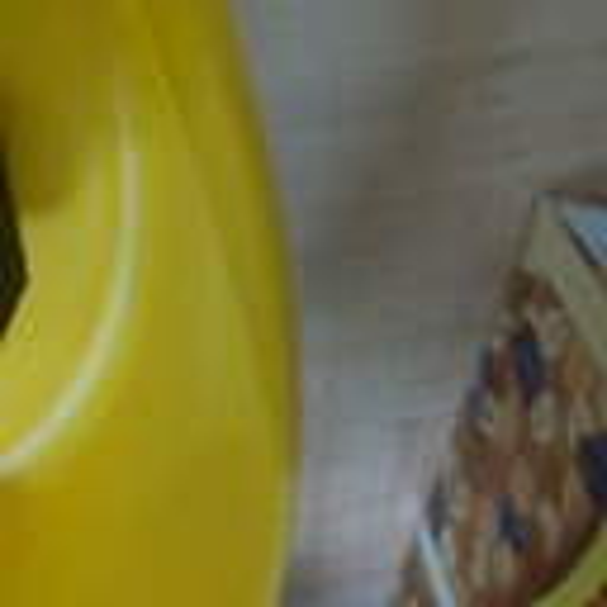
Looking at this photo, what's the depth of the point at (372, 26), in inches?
3.2 inches

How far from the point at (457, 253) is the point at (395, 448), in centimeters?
3.5 centimeters

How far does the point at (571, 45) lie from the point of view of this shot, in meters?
0.086 meters

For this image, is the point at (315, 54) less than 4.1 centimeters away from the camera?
nope

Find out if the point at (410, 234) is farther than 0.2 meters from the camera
nope

